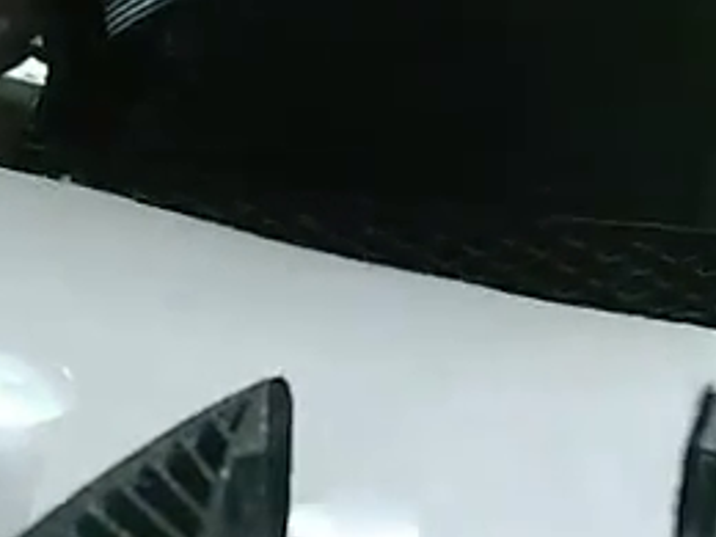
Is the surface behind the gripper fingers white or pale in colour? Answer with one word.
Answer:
Yes
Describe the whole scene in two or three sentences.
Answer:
A glossy white surface with a few bright reflections fills the lower part of the view, and its edge slopes down to the right. Beyond that edge is a large, very dark area with a faint texture along its border and a few pale lines near the top left. Dark gripper fingers reach in from the bottom, one of them with visible ribs and the other only partly in view at the right.
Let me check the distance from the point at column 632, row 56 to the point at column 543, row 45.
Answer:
1.5 inches
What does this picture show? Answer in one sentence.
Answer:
A close view from a gripper camera shows dark ribbed gripper fingers over a smooth white surface, with a large black area beyond its edge.
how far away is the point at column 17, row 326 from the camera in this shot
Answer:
14.6 inches
